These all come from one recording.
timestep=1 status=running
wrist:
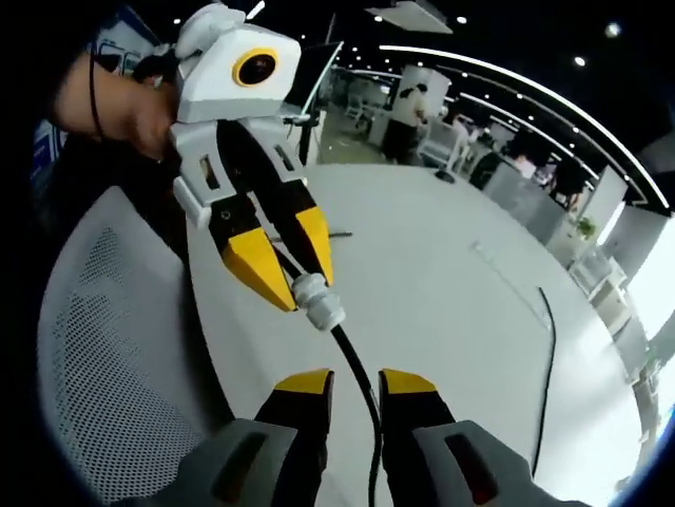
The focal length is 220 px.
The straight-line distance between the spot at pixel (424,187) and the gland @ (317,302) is 73.0 cm.
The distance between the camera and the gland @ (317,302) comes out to 10.3 cm.
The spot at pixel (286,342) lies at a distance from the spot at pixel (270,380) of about 5.1 cm.
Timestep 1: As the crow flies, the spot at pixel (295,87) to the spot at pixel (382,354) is 69.9 cm.
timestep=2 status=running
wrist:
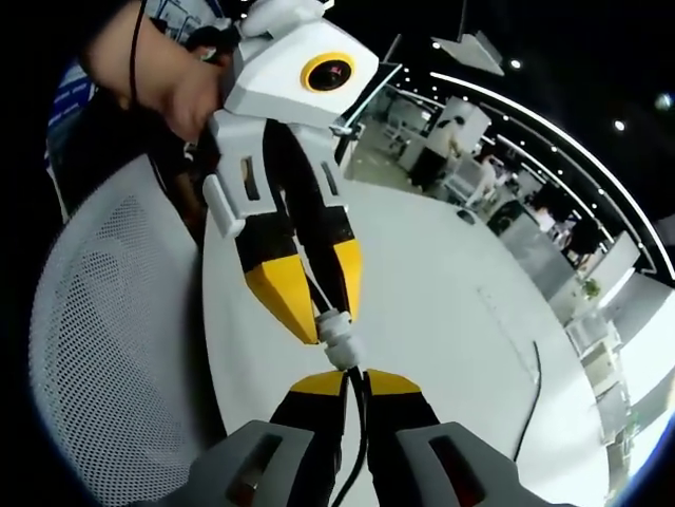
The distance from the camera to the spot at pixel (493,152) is 279.7 cm.
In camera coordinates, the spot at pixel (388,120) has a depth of 431.2 cm.
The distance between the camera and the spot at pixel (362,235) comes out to 46.9 cm.
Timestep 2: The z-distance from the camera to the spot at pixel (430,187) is 328.8 cm.
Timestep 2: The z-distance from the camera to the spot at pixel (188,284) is 24.7 cm.
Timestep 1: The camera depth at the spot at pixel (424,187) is 71.5 cm.
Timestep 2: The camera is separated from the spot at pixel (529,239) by 86.1 cm.
